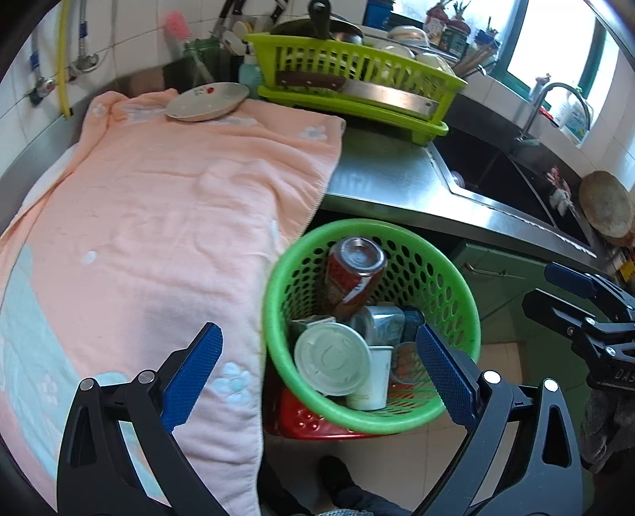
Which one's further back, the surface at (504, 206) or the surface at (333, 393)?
The surface at (504, 206)

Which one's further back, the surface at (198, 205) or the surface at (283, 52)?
The surface at (283, 52)

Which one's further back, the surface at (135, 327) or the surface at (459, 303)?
The surface at (459, 303)

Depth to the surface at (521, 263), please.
40.2 centimetres

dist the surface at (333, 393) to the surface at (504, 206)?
47.2 centimetres

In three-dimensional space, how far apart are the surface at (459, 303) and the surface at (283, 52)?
49.2 centimetres

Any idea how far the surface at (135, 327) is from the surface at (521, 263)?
65.4 centimetres

